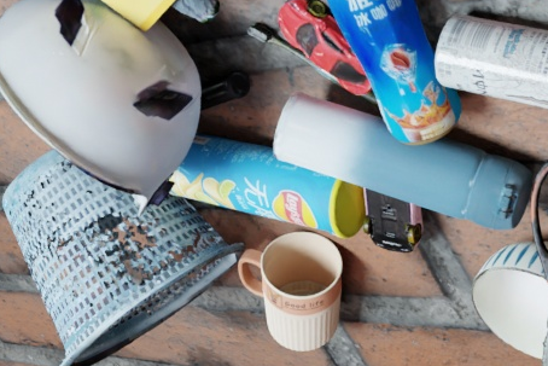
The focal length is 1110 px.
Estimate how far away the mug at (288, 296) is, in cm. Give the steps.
Opposite edges: (295, 231), (295, 351)
Real span across the line of sight ≈ 12.7 cm
Span in the image = 351 - 231 = 120 px
Distance from the camera = focal length · real span / span in the image = 1110 · 12.7 / 120 = 117.5 cm
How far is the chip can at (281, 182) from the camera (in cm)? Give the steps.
Opposite edges: (174, 172), (366, 219)
Real span across the line of sight ≈ 19.4 cm
Span in the image = √((366 - 174)² + (219 - 172)²) = 198 px
Distance from the camera = focal length · real span / span in the image = 1110 · 19.4 / 198 = 108.8 cm
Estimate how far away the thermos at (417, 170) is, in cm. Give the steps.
Opposite edges: (277, 123), (527, 203)
Real span across the line of sight ≈ 22.5 cm
Span in the image = √((527 - 277)² + (203 - 123)²) = 262 px
Distance from the camera = focal length · real span / span in the image = 1110 · 22.5 / 262 = 95.3 cm
